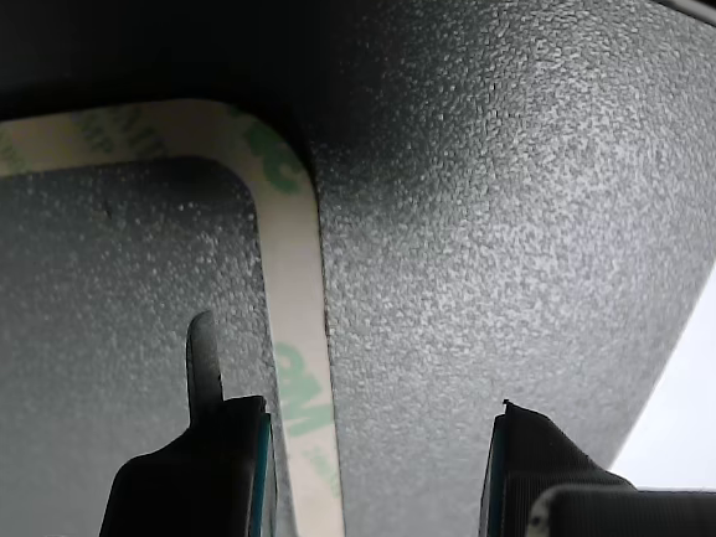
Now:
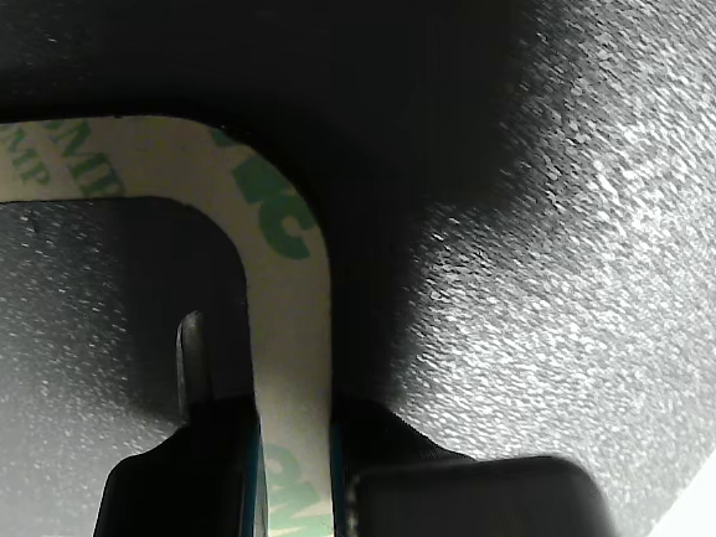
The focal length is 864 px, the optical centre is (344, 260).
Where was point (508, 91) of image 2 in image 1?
[445, 91]
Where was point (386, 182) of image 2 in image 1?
[363, 163]
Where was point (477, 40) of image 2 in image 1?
[419, 56]
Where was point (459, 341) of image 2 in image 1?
[429, 285]
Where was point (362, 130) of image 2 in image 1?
[343, 126]
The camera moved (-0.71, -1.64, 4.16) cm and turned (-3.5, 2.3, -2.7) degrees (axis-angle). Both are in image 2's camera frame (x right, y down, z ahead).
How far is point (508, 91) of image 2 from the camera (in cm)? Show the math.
Match in image 1: (445, 91)
Lens distortion: small
With the camera's turn undone = (445, 91) rotated by (3.5, -2.3, 2.7) degrees = (420, 41)
Shift in x = 420 − 508 = -88 px
Pixels from centre = 420 − 344 = 76 px
Depth = (focal length × move right − pixels from centre × move ahead) / shift = (864 × (-0.71) − 76 × 4.16) / (-88) = (-613.44 − 316.16) / (-88) = -929.6 / (-88) = 10.6 cm
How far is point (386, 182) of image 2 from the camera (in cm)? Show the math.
Match in image 1: (363, 163)
Lens distortion: small
With the camera's turn undone = (363, 163) rotated by (3.5, -2.3, 2.7) degrees = (334, 109)
Shift in y = 109 − 182 = -73 px
Pixels from centre = 109 − 260 = -151 px
Depth = (focal length × move down − pixels from centre × move ahead) / shift = (864 × (-1.64) − (-151) × 4.16) / (-73) = (-1416.96 − (-628.16)) / (-73) = -788.8 / (-73) = 10.8 cm
